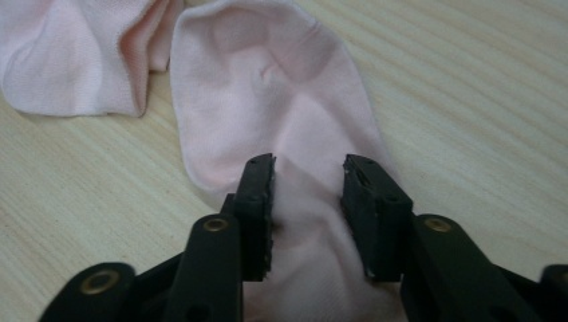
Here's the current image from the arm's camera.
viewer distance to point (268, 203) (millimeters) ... 78
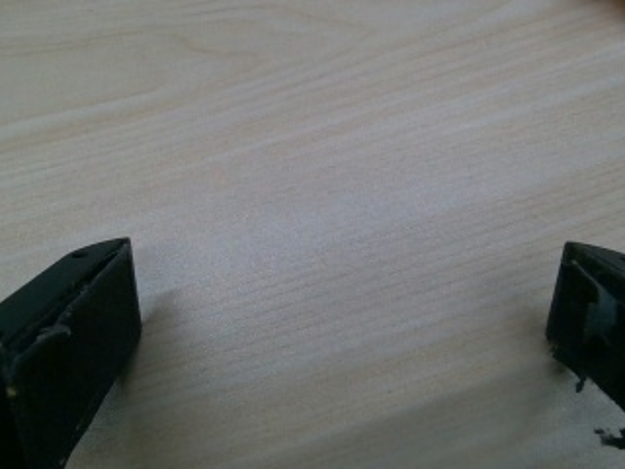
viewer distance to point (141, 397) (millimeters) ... 93
